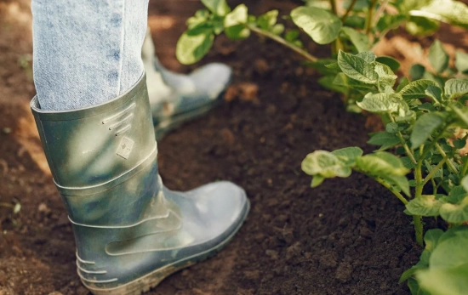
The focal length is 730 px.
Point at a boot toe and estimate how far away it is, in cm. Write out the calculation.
Position in the image: (213, 210)
Edge pixels: (183, 216), (248, 202)
Size in the image = sqrt((248 - 183)^2 + (216 - 202)^2) = 66 px
Real size ≈ 11.1 cm
Distance = focal length * real size / size in the image = 730 * 11.1 / 66 = 122.8 cm
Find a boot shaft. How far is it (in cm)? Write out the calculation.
Position in the image: (102, 158)
Edge pixels: (95, 105), (114, 224)
Size in the image = sqrt((114 - 95)^2 + (224 - 105)^2) = 121 px
Real size ≈ 17.0 cm
Distance = focal length * real size / size in the image = 730 * 17.0 / 121 = 102.6 cm
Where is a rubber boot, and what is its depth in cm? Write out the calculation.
Position in the image: (180, 90)
Edge pixels: (148, 87), (221, 93)
Size in the image = sqrt((221 - 148)^2 + (93 - 87)^2) = 73 px
Real size ≈ 15.0 cm
Distance = focal length * real size / size in the image = 730 * 15.0 / 73 = 150.0 cm
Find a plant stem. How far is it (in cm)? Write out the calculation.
Position in the image: (282, 42)
Edge pixels: (246, 25), (316, 59)
Size in the image = sqrt((316 - 246)^2 + (59 - 25)^2) = 78 px
Real size ≈ 14.5 cm
Distance = focal length * real size / size in the image = 730 * 14.5 / 78 = 135.7 cm
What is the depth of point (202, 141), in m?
1.452
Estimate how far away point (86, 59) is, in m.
0.961
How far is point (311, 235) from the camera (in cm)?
116.0
